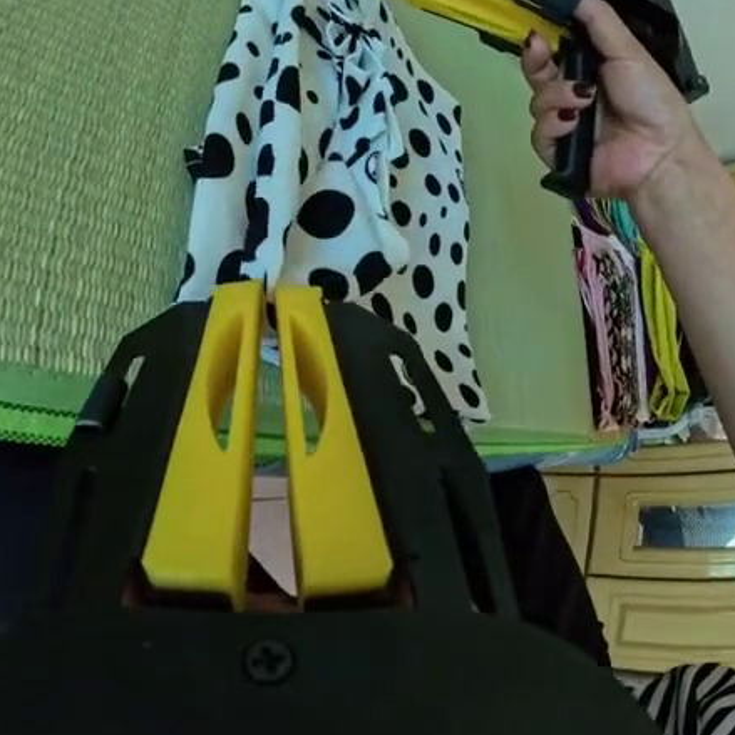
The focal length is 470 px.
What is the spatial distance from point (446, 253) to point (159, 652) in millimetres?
575

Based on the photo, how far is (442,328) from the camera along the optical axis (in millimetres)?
566

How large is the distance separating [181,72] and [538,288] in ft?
2.966

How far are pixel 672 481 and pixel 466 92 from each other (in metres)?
2.369

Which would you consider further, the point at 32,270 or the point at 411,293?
the point at 411,293

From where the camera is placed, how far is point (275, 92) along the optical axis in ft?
1.158

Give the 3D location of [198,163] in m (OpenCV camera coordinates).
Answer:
(-0.124, -0.153, 0.315)

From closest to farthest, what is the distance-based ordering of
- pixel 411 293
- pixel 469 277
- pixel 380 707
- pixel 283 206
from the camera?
1. pixel 380 707
2. pixel 283 206
3. pixel 411 293
4. pixel 469 277

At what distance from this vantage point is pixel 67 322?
24.0 cm

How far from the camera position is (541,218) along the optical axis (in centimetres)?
116.2

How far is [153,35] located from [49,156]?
15.8 centimetres

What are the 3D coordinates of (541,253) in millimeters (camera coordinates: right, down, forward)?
(434, -264, 1109)

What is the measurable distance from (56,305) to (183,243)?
0.360 feet

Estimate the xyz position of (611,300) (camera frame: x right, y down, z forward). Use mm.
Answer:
(801, -193, 1442)

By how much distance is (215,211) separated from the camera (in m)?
0.307

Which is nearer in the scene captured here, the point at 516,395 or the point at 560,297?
the point at 516,395

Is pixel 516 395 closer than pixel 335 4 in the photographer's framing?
No

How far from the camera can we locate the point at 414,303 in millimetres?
523

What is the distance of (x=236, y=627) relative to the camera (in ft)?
0.177

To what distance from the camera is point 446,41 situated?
80.7 cm

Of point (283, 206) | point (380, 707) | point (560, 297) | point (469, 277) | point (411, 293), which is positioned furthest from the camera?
point (560, 297)

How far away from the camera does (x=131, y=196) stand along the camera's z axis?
28.1 cm

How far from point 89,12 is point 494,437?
0.739m
